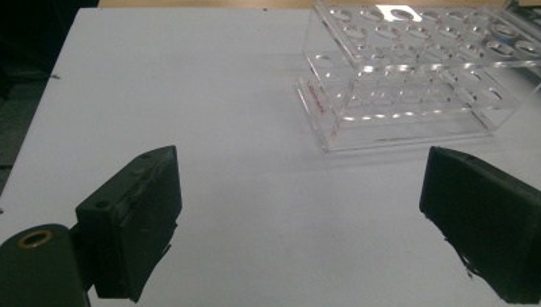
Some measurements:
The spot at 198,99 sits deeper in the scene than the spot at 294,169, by 3.8 cm.
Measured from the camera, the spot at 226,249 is 15.9 cm away.
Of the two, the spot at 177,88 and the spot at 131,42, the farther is the spot at 131,42.
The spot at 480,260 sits 7.5 cm from the camera.
